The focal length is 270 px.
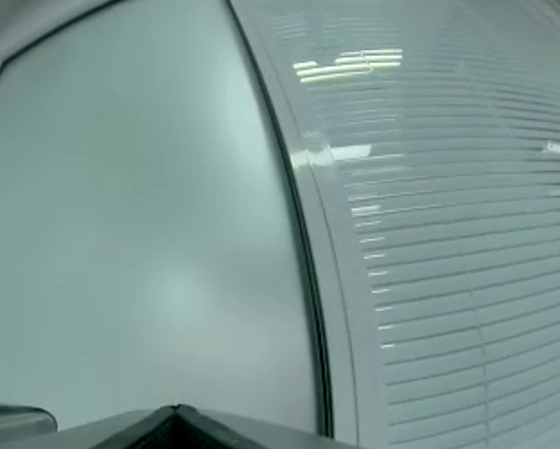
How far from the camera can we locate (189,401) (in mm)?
266

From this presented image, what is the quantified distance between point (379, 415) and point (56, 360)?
0.434 m

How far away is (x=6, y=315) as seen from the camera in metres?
0.285

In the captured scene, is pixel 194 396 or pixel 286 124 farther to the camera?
pixel 286 124

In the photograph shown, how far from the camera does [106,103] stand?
477mm

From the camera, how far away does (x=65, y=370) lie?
0.861ft

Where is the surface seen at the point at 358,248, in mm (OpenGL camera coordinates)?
(94, -27, -340)

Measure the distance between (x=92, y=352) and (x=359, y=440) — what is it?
350 millimetres

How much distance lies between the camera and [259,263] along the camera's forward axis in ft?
1.126

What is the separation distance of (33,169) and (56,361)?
0.412 meters

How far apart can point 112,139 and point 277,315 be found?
42.3 centimetres

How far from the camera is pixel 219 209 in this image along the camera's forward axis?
0.374 meters

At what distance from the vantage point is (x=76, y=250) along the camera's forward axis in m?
0.341

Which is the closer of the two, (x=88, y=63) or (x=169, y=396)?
(x=169, y=396)

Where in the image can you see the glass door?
(128, 225)

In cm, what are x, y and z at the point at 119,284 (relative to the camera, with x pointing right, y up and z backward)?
(-21.9, -8.1, -32.2)

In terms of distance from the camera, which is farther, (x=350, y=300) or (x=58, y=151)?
(x=58, y=151)

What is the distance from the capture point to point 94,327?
0.294 meters
